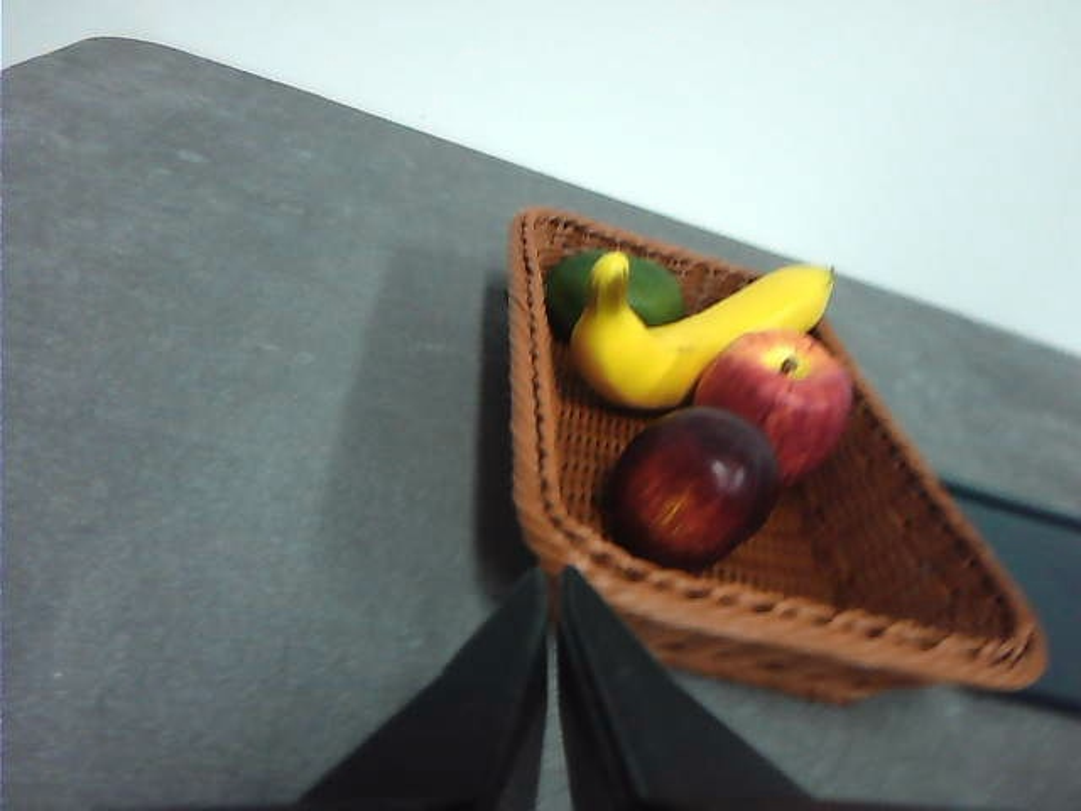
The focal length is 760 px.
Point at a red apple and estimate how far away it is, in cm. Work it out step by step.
Location: (782, 397)
Opposite edges: (727, 349), (837, 444)
Size in pixels = √((837 - 727)² + (444 - 349)²) = 145 px
Actual size ≈ 6.7 cm
Distance = focal length × actual size / size in pixels = 760 × 6.7 / 145 = 35.1 cm
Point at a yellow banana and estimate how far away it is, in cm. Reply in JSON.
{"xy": [674, 347], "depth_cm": 37.7}
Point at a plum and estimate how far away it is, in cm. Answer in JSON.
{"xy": [688, 484], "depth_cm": 28.8}
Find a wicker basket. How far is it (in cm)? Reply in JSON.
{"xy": [843, 632], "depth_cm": 25.3}
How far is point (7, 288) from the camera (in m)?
0.324
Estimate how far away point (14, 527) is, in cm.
23.6
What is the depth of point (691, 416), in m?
0.310
